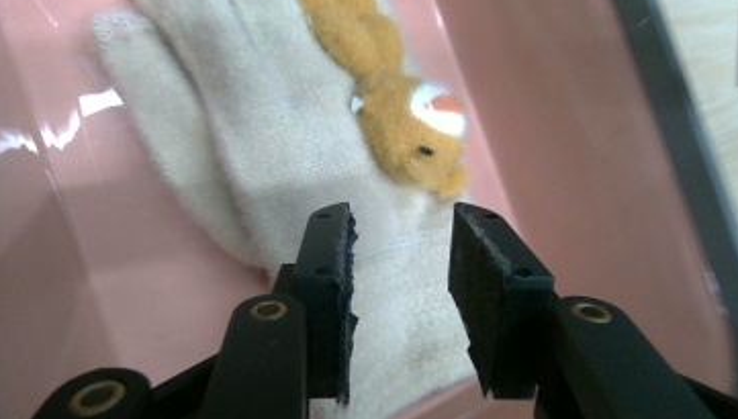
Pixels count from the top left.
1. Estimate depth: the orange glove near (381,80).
About 14.8 cm
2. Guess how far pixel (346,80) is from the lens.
About 14.9 cm
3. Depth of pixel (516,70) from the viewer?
About 18.9 cm
